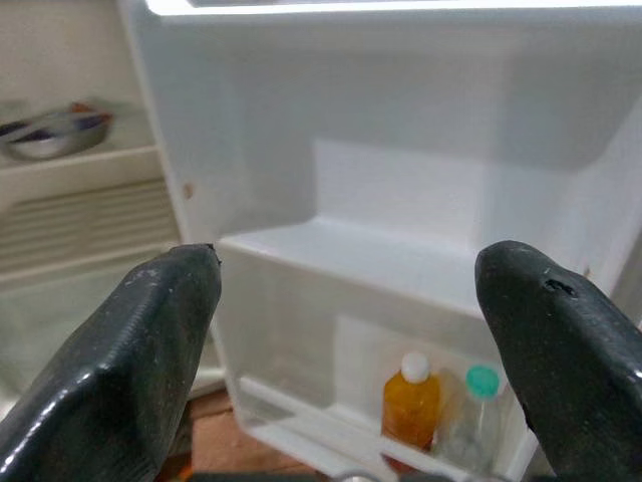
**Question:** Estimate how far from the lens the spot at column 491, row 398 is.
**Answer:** 0.43 m from the camera.

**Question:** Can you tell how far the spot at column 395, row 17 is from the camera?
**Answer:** About 0.24 m from the camera.

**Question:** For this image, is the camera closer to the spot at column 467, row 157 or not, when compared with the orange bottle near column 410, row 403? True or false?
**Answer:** true

